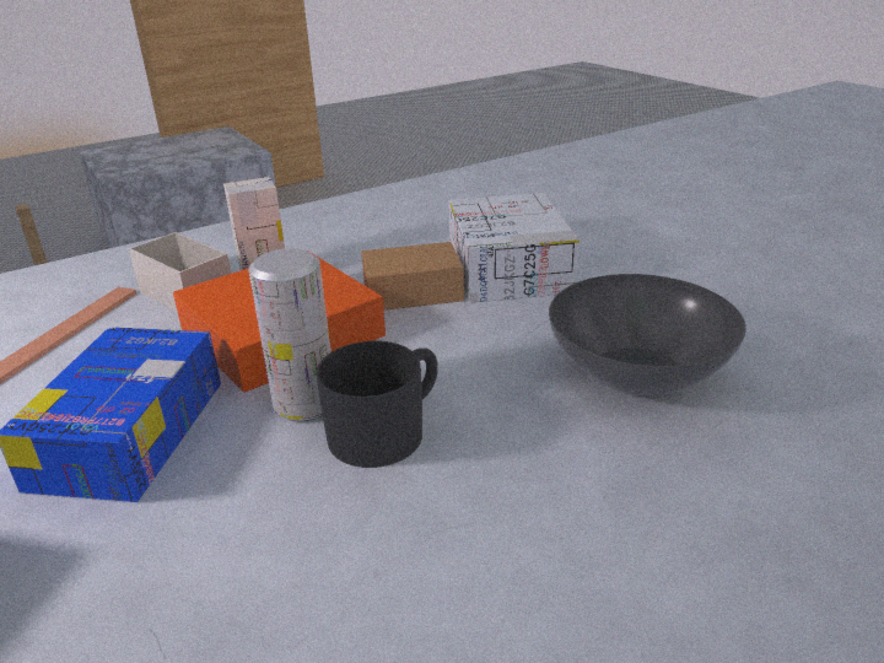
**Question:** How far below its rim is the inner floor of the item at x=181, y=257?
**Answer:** 5.1cm.

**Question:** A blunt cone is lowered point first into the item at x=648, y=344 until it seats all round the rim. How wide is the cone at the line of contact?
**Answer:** 15.8cm.

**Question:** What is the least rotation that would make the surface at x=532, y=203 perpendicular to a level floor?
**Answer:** 90 deg.

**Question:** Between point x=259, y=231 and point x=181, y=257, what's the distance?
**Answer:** 12.1cm.

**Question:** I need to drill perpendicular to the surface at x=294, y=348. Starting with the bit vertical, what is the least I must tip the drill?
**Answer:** 90 deg.

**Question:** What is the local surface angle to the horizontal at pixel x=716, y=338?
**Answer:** 52 deg.

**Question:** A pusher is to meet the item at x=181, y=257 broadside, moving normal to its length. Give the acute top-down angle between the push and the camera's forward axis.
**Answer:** 41 deg.

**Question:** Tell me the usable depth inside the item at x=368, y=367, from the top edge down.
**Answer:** 6.1cm.

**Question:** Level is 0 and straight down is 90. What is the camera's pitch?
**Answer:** 30 deg.

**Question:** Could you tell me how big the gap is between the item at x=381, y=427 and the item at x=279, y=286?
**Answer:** 1.1cm.

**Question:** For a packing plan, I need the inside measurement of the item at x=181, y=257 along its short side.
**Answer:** 5.3cm.

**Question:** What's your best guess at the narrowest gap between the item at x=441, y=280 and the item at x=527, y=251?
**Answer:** 0.5cm.

